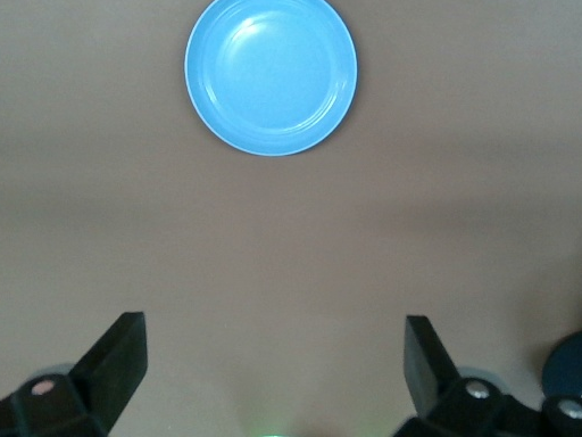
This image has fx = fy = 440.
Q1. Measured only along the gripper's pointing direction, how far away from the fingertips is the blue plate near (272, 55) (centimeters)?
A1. Approximately 37.4 centimeters.

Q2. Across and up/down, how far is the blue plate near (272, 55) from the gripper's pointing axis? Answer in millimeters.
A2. Left by 29 millimeters and up by 147 millimeters.

